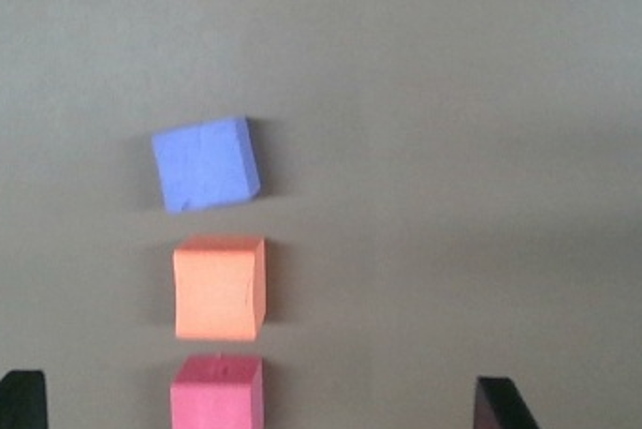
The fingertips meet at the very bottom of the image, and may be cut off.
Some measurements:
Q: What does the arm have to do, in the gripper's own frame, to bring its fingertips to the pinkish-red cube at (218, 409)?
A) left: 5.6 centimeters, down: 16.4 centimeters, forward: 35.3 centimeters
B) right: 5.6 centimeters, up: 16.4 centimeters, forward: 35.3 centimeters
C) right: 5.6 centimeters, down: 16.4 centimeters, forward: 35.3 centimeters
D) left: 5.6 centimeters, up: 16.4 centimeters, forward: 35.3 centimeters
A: A) left: 5.6 centimeters, down: 16.4 centimeters, forward: 35.3 centimeters
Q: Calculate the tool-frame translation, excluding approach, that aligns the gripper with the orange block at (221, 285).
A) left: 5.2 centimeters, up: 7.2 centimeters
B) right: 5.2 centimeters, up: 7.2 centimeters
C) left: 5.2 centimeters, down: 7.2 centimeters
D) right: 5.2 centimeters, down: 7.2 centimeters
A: C) left: 5.2 centimeters, down: 7.2 centimeters
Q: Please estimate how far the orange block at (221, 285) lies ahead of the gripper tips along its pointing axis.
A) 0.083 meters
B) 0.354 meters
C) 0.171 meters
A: B) 0.354 meters
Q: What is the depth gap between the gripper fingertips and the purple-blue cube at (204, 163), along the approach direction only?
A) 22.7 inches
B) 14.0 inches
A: B) 14.0 inches
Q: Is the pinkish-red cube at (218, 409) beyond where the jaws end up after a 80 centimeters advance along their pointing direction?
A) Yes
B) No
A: B) No
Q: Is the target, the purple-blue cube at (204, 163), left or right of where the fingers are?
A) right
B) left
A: B) left
